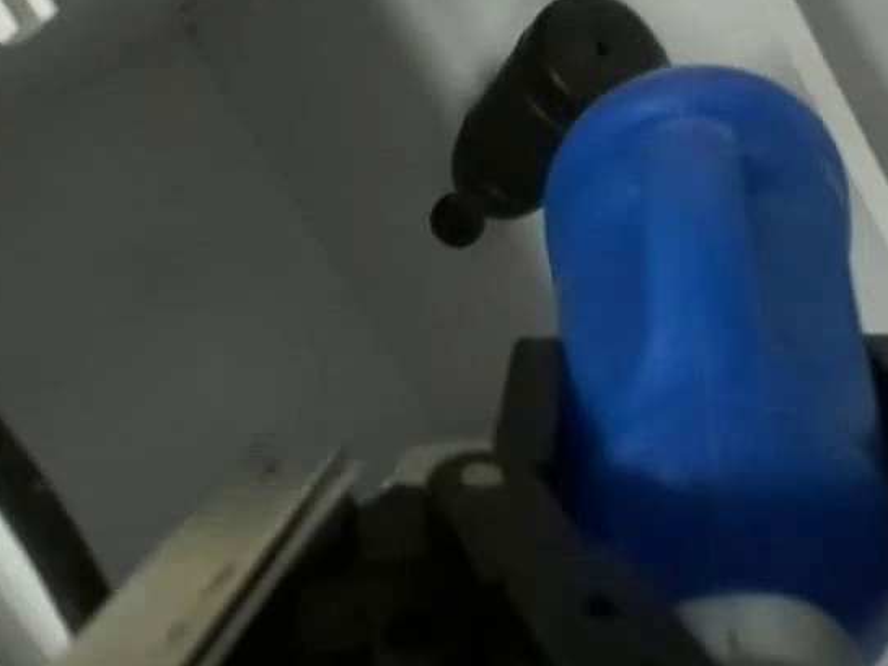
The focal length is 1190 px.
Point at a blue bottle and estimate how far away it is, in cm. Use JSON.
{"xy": [724, 455], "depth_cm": 13.0}
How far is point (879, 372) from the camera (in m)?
0.16
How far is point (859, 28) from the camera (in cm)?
37.1
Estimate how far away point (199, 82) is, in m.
0.46
